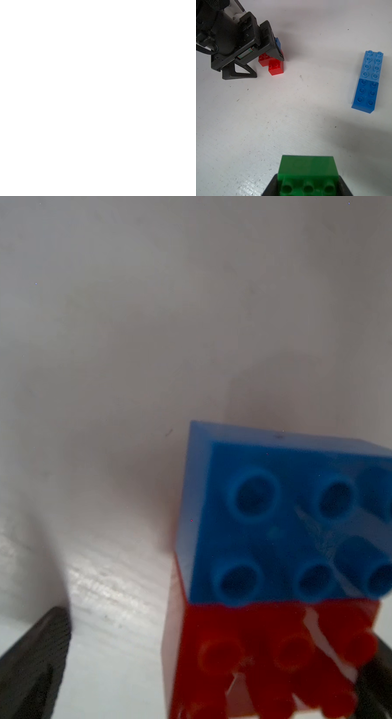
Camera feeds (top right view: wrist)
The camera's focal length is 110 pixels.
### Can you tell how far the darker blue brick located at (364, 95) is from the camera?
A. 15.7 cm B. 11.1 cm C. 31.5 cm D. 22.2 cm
A

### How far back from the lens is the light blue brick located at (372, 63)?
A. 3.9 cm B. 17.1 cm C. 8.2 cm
B

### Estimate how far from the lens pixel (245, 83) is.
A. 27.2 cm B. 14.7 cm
A

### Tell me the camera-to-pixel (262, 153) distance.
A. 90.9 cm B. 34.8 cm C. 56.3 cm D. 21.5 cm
D

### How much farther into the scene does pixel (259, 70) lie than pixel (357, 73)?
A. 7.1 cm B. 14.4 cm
A

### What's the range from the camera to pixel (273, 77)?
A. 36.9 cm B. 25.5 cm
B

